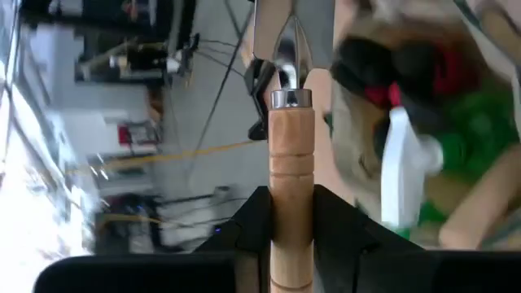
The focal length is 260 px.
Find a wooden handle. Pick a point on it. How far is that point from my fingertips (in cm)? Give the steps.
Where the fingertips would meet: at (287, 195), depth ~ 11.0 cm
Wooden handle: at (291, 120), depth ~ 9.0 cm
Forward = object depth - fingertip depth = 9.0 - 11.0 = -2.0 cm
Right of the fingertips ~ 0.0 cm
Down from the fingertips ~ -2.9 cm
Distance = sqrt(forward**2 + right**2 + down**2) = sqrt((-2.0)**2 + 0.0**2 + (-2.9)**2) = 3.5 cm
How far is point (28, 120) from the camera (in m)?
3.622
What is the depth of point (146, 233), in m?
2.655
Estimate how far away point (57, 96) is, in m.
3.914
